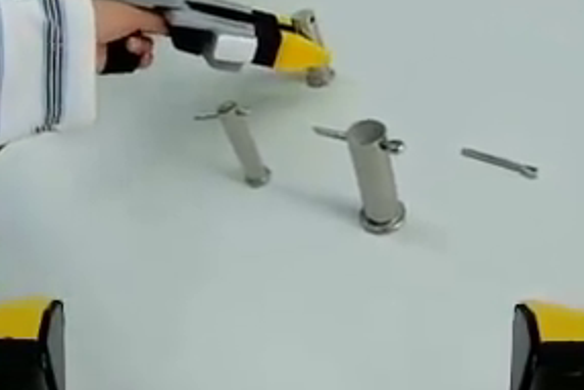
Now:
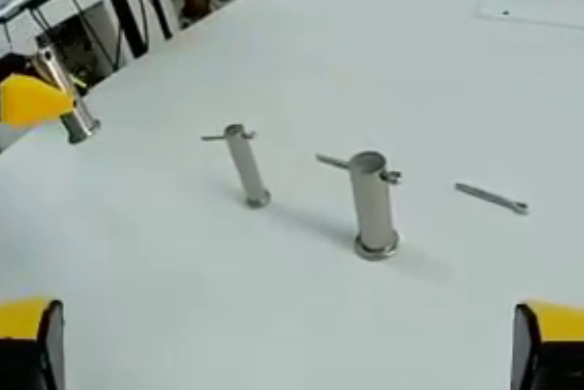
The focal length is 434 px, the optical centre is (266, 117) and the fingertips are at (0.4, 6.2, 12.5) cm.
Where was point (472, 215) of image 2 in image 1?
[480, 181]
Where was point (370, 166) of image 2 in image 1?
[370, 135]
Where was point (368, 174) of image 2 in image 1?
[368, 144]
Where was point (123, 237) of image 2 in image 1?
[122, 224]
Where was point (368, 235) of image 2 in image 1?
[372, 209]
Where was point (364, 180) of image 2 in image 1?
[364, 151]
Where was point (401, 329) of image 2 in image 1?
[409, 307]
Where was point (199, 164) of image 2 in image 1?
[195, 144]
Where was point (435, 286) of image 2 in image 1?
[442, 260]
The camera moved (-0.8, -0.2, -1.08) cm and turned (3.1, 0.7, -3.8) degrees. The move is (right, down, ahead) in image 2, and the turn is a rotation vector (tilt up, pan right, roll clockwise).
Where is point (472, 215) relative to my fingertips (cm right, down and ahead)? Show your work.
Same point in image 1: (480, 181)
Lens distortion: too large to triangulate
Depth by eye ≈ 24.2 cm
Right of the camera ≈ 12.7 cm
Down from the camera ≈ 6.0 cm
From the fingertips = (right, down, depth) - fingertips = (12.7, 6.0, 24.2) - (0.4, 6.2, 12.5) = (12.3, -0.2, 11.7) cm
Would closing now pinch that exact spot? no
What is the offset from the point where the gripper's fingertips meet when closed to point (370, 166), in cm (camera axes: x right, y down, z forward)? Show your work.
Same point in image 1: (370, 135)
Lens distortion: too large to triangulate
Depth by eye ≈ 21.1 cm
Right of the camera = (x - centre x) * depth / focal length = (370 - 266) * 21.1 / 434 = 5.1 cm
Down from the camera = (y - centre y) * depth / focal length = (166 - 117) * 21.1 / 434 = 2.4 cm
From the fingertips = (right, down, depth) - fingertips = (5.1, 2.4, 21.1) - (0.4, 6.2, 12.5) = (4.7, -3.8, 8.6) cm
Would closing now pinch that exact spot? no
